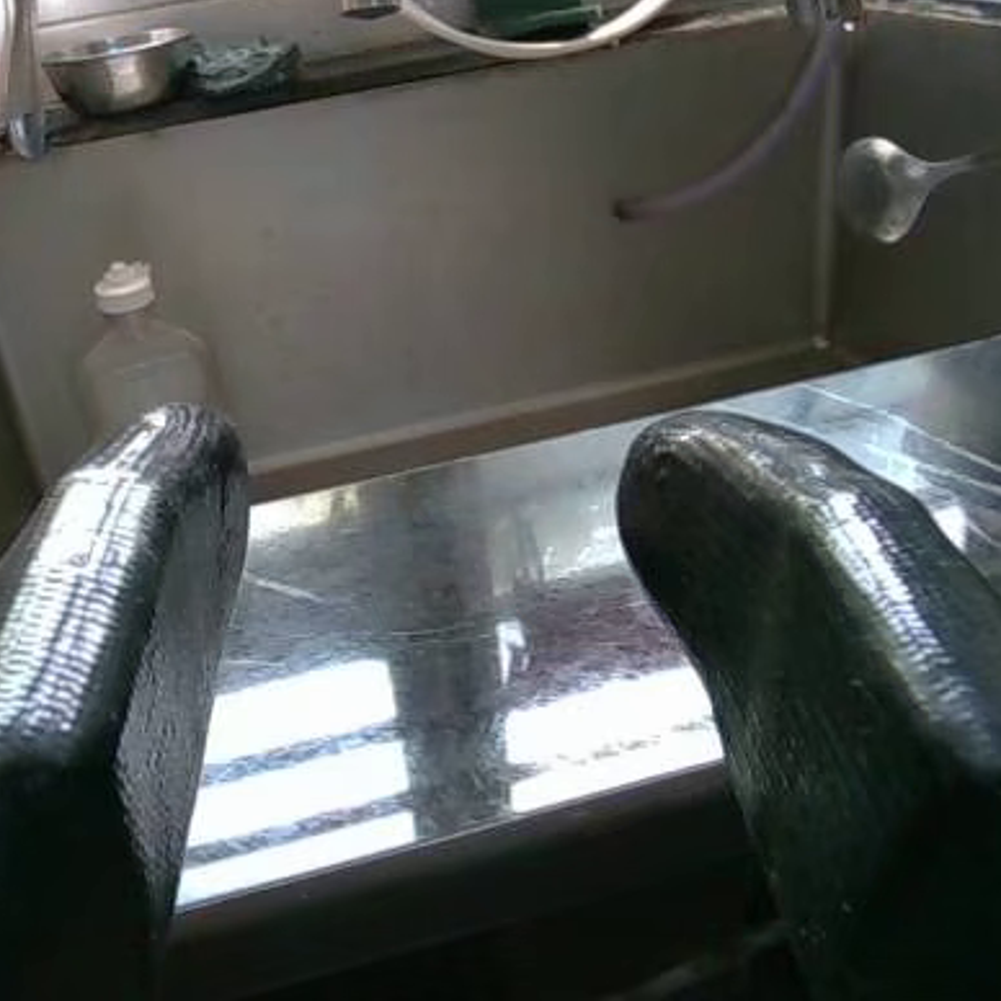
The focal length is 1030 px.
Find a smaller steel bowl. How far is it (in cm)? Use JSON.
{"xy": [109, 73], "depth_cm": 54.3}
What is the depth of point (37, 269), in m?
0.58
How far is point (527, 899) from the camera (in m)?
0.12
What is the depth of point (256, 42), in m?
0.59
